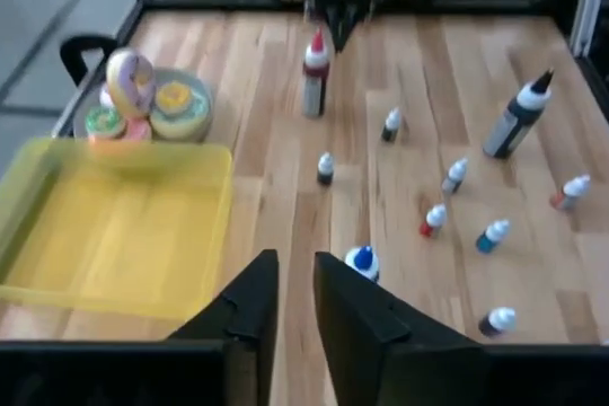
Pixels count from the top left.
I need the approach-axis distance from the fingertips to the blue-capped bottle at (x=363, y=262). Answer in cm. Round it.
Approx. 16 centimetres.
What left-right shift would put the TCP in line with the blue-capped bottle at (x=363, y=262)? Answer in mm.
Best guess: 63 millimetres right.
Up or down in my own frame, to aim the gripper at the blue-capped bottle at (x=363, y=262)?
Go down.
